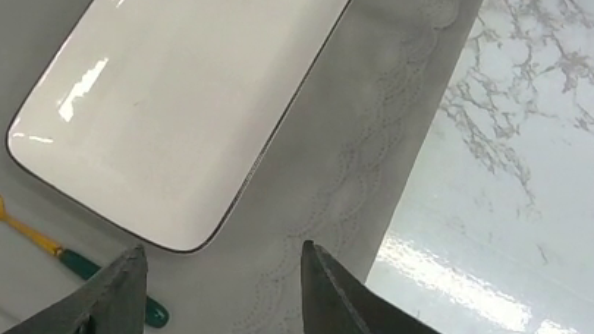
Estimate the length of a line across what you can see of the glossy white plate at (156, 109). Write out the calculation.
True size ≈ 15.4 cm
Edges: (93, 2), (284, 112)
Size in the image = sqrt((284 - 93)^2 + (112 - 2)^2) = 220 px
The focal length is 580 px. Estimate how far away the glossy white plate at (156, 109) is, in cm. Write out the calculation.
Depth = focal length * true size / size in the image = 580 * 15.4 / 220 = 40.6 cm
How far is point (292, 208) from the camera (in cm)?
38.2
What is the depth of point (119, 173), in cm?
37.8
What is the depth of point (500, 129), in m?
0.401
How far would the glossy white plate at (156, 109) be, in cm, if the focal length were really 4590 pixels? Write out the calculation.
Depth = focal length * true size / size in the image = 4590 * 15.4 / 220 = 321.3 cm
